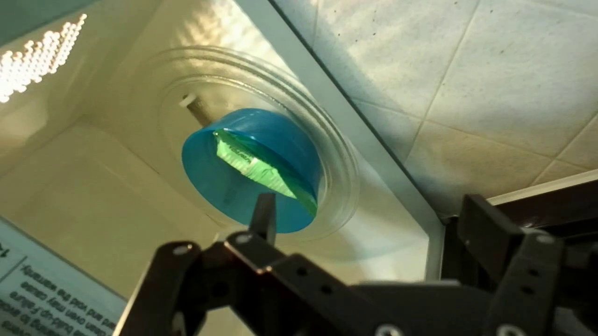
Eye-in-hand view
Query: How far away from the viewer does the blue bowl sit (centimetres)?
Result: about 25.2 centimetres
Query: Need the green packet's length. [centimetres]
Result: about 8.3 centimetres
